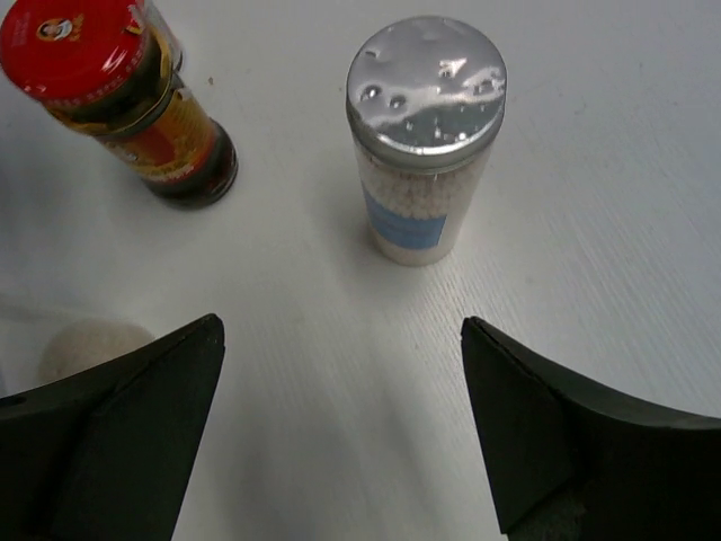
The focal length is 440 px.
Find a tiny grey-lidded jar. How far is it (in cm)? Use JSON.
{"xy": [426, 79], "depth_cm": 15.2}
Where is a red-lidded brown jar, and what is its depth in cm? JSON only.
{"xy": [88, 59], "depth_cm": 18.4}
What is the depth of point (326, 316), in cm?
28.7
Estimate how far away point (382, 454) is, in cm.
26.5
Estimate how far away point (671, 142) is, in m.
0.29
